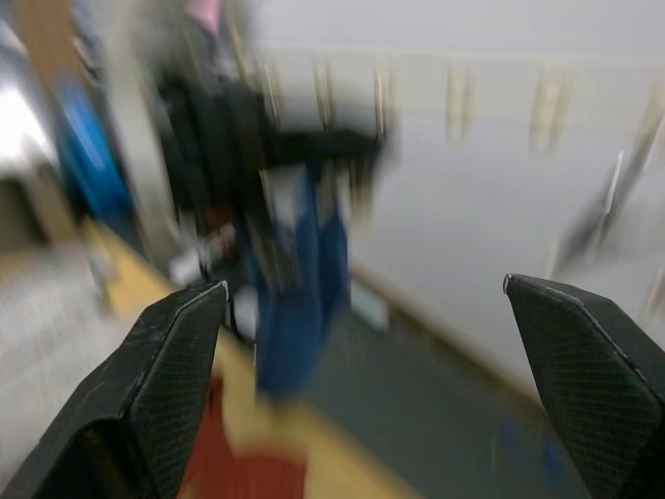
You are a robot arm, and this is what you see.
**Question:** please estimate depth for point 244,437
Tell me briefly.
**Answer:** 12.9 inches, roughly.

**Question:** I'm wondering how far point 634,424 is from point 126,279. Tell me briefly.
**Answer:** It comes to 18.0 inches.

**Question:** For point 105,291 and point 63,356, whose distance to the camera is larger? Tell me briefly.
**Answer:** Point 105,291 sits farther back.

**Question:** Which object lies further away from the lens, point 302,438 or point 634,424? Tell me briefly.
**Answer:** That's point 302,438.

**Question:** what is distance between point 302,438 and point 244,437
Tell me briefly.
**Answer:** Estimated: 1.9 inches.

